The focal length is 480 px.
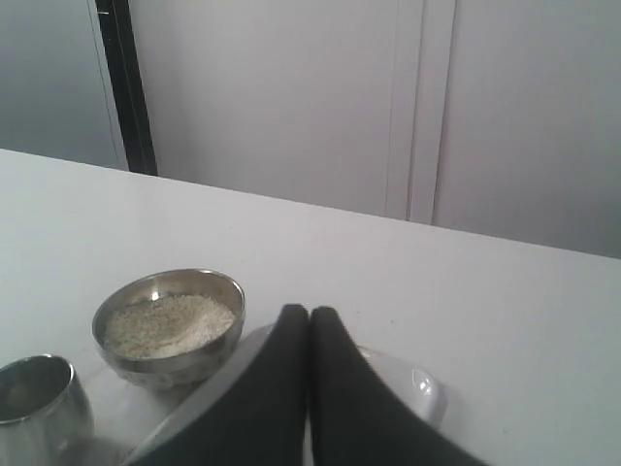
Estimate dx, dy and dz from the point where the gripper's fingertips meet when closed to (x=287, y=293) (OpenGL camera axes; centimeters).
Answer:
(-2.6, -7.1, -47.4)

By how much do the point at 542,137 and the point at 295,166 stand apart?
58.4cm

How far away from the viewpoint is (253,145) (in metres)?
1.292

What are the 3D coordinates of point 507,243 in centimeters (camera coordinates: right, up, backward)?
(28.6, -4.7, -69.3)

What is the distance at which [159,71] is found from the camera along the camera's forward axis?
133.8 cm

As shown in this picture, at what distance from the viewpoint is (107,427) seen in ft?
1.386

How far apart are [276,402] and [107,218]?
828 mm

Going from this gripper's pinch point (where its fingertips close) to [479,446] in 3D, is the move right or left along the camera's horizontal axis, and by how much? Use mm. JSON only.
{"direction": "right", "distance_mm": 139}

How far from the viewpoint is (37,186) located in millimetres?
985

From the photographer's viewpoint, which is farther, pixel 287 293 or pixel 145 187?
pixel 145 187

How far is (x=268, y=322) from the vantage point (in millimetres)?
544

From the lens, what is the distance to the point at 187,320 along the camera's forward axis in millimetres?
492

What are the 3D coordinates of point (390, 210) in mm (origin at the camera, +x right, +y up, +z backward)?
(205, 2, -1202)

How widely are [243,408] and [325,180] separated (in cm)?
117.8

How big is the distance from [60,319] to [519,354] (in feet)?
1.678

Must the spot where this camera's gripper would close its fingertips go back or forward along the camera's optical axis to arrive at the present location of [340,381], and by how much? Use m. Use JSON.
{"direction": "back", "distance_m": 0.042}

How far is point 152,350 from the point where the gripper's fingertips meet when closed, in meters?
0.378

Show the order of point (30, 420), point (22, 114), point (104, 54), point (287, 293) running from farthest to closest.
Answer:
1. point (22, 114)
2. point (104, 54)
3. point (287, 293)
4. point (30, 420)

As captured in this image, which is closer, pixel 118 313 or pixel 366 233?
pixel 118 313

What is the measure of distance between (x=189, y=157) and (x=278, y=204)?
2.188 ft

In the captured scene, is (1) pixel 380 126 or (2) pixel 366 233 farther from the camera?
(1) pixel 380 126

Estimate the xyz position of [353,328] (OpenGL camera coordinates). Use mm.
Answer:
(49, -131, -531)

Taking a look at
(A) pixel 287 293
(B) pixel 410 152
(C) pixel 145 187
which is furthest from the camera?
(B) pixel 410 152

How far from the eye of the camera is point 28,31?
57.39 inches

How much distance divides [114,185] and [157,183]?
0.275ft

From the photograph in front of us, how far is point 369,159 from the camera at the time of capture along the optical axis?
3.832ft

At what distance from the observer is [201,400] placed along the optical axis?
0.440 meters
